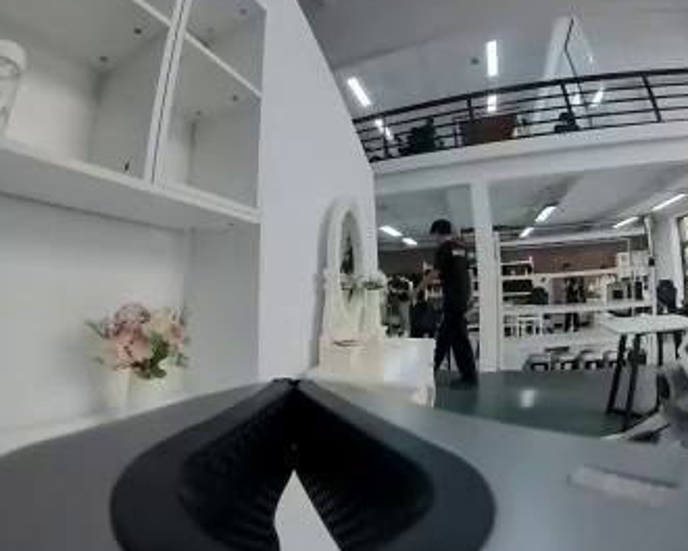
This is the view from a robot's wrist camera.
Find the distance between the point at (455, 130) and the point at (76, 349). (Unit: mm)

Around 4615 mm.

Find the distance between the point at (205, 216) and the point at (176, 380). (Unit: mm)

Around 439 mm.

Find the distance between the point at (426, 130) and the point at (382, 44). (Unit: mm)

Around 1762 mm.

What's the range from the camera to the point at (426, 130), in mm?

Around 4189 mm.

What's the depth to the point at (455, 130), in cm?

Around 401.8 cm.

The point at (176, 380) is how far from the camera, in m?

Around 0.710 m.

